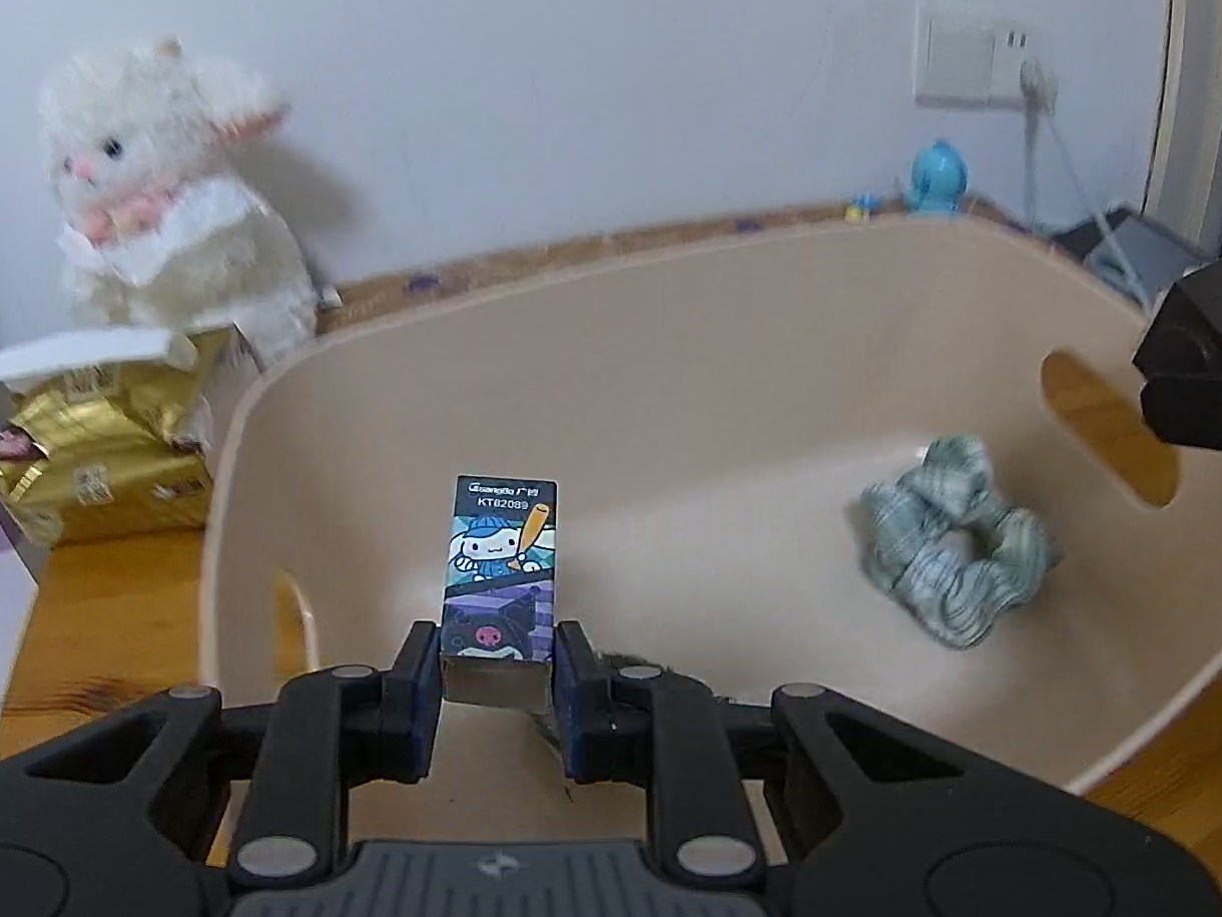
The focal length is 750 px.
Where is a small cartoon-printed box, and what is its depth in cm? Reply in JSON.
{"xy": [505, 522], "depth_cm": 15.7}
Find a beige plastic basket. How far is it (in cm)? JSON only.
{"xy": [710, 400], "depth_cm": 27.4}
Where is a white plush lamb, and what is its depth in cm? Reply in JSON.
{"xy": [165, 238], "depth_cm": 35.0}
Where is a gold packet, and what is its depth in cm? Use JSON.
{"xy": [104, 450], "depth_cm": 32.3}
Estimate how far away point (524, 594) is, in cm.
14.6
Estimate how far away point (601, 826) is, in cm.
20.5
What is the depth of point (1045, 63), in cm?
47.0
